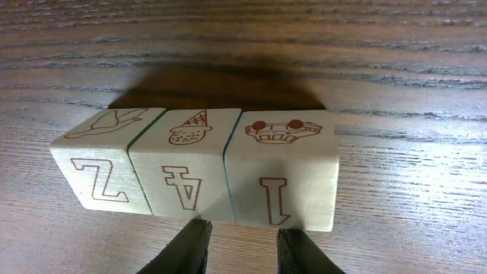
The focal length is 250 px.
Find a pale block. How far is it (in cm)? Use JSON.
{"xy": [281, 155], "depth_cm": 6.5}
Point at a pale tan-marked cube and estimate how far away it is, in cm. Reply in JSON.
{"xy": [176, 152], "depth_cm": 7.1}
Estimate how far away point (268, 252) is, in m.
0.14
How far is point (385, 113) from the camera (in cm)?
8.4
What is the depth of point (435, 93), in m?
0.08
